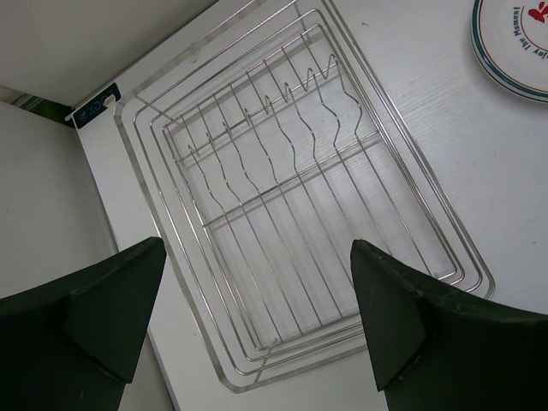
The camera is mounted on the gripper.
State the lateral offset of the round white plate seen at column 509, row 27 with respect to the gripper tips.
Something like 28.1 cm right.
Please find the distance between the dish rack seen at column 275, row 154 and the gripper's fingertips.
Looks like 35.1 cm.
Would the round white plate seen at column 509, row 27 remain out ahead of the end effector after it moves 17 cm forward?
yes
